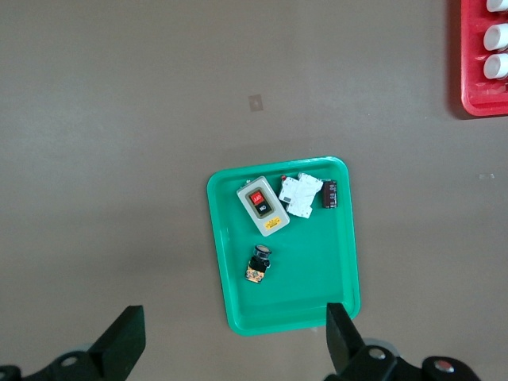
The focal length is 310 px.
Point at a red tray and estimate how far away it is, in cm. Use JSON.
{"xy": [484, 95], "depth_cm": 57.6}
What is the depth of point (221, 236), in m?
0.574
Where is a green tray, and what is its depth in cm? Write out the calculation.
Location: (313, 273)
Edge pixels: (275, 163), (297, 328)
Span in the image = sqrt((297 - 275)^2 + (328 - 163)^2) = 166 px
True span: about 32.6 cm
Depth = focal length * true span / span in the image = 310 * 32.6 / 166 = 60.9 cm
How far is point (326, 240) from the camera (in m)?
0.604
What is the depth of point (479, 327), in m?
0.642
